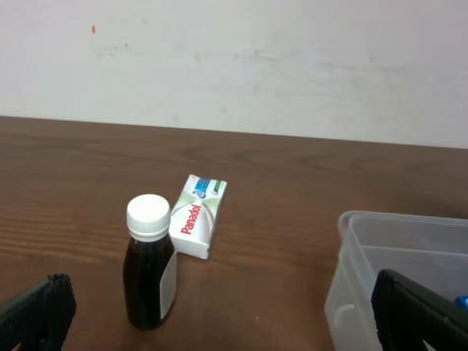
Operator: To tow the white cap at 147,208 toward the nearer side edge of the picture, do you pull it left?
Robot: Yes.
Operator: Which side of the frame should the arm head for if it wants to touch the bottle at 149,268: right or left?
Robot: Left.
